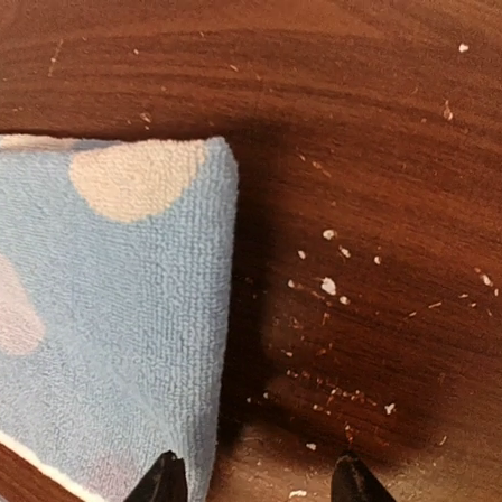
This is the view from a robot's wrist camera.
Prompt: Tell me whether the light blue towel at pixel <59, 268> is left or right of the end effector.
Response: Left

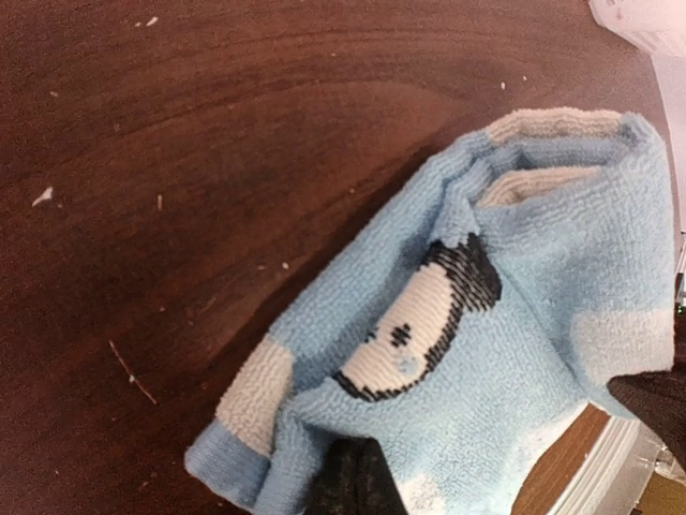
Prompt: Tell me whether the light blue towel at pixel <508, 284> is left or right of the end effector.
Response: Right

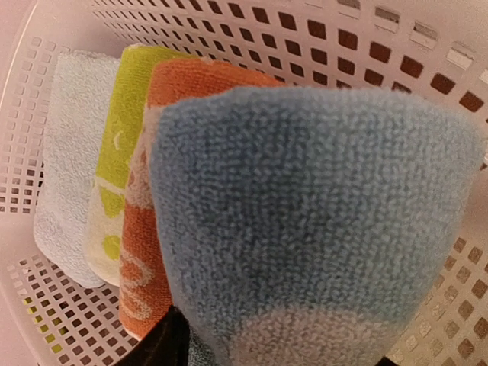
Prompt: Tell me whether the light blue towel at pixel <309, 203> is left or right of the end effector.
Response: Right

